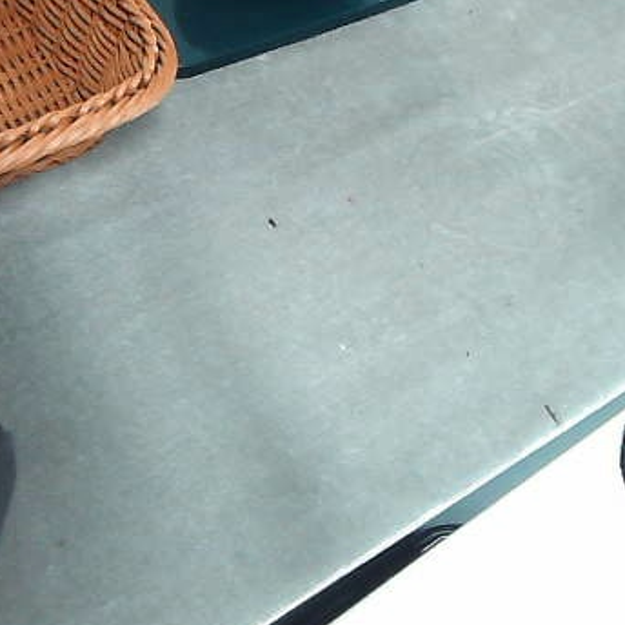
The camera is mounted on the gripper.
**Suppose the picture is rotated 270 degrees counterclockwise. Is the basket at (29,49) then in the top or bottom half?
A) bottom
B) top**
B

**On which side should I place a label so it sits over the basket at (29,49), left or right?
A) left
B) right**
A

